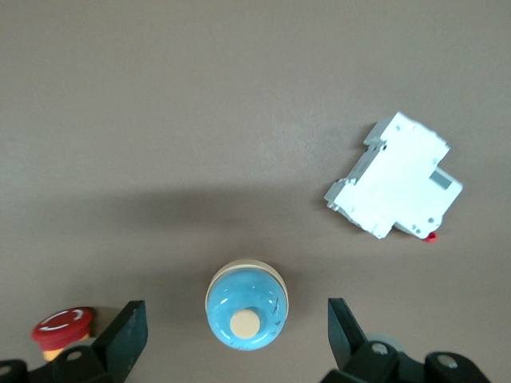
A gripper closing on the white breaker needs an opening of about 6.6 cm.
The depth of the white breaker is 20.4 cm.
